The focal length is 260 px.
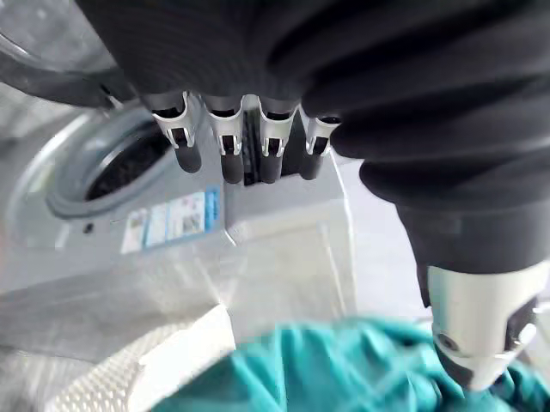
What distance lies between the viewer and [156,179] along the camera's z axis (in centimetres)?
32.3

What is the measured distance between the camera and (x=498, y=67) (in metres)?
0.045

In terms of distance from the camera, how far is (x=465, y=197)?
0.065 meters

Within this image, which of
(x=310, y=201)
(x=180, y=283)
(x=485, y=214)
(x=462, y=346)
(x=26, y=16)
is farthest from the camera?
(x=26, y=16)

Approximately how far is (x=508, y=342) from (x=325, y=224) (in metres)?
0.163

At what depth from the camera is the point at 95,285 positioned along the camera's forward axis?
0.303 meters

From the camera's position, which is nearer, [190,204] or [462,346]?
[462,346]

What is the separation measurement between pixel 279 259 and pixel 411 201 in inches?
8.82

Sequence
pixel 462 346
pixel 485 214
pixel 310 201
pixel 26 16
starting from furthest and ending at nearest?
pixel 26 16 → pixel 310 201 → pixel 462 346 → pixel 485 214

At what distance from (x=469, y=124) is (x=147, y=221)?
303 millimetres

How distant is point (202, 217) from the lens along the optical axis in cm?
26.4

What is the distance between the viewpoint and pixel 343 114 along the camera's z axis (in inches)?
2.66

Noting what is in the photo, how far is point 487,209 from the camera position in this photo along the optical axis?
0.066m

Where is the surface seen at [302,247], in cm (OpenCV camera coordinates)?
(2.2, 3.5, 27.6)

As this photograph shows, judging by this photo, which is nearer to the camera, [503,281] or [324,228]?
[503,281]

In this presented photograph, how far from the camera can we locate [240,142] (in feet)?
0.513

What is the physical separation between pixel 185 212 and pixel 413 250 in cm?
23.5

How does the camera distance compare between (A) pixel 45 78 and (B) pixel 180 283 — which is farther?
(A) pixel 45 78

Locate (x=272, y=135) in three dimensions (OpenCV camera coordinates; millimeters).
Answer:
(-4, -42, 136)

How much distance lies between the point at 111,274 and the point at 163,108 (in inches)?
9.69

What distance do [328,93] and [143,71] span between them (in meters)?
0.053

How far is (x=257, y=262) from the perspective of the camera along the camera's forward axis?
29.0cm

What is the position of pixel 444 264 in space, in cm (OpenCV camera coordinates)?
(5.5, 1.7, 8.8)
